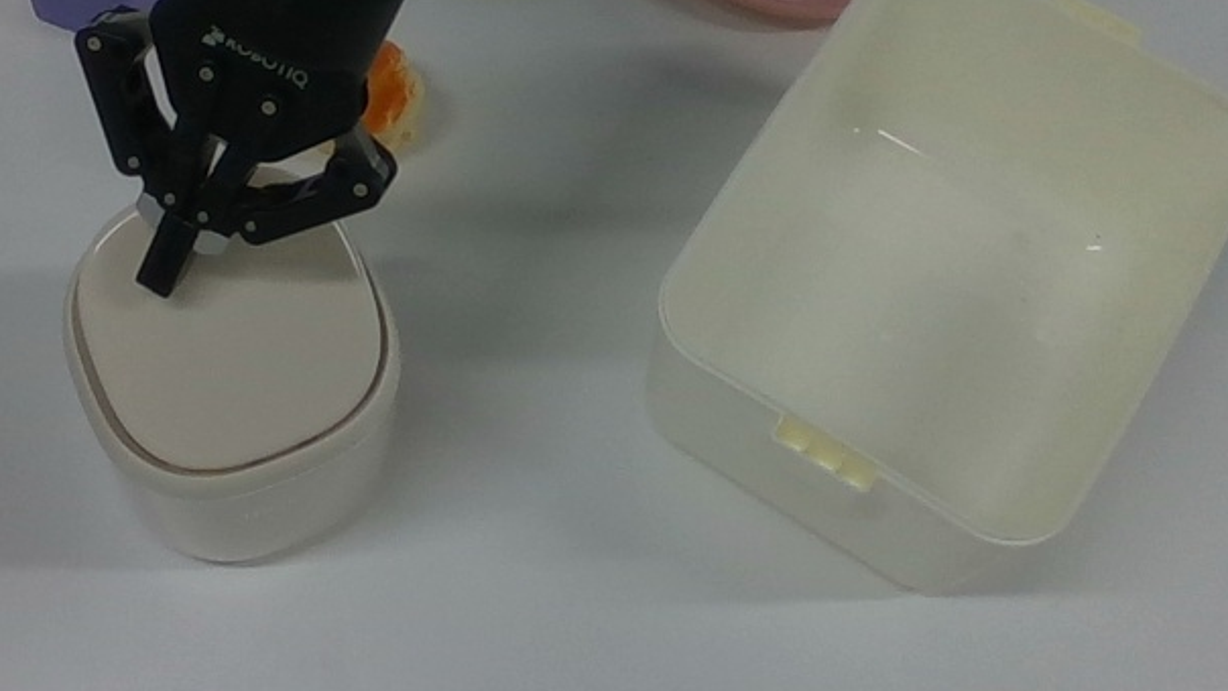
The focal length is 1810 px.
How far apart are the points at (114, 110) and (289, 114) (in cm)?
6.8
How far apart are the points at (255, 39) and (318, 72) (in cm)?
2.5
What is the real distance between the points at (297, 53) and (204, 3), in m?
0.04
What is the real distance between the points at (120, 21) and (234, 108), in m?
0.05
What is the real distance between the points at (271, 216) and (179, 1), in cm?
8.7
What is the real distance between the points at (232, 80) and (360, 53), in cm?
5.2
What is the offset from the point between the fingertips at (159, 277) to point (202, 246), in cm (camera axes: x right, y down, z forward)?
1.9, -1.2, -2.0
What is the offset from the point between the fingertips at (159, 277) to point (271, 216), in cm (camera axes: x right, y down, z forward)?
4.7, -2.3, -4.0
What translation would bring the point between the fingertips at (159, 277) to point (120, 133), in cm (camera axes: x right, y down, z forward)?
-0.9, -5.4, -4.0
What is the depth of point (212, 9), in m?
0.61
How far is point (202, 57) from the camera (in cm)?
64.3
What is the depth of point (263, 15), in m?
0.61
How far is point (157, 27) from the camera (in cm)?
65.0
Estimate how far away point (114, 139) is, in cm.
67.3
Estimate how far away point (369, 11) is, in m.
0.61
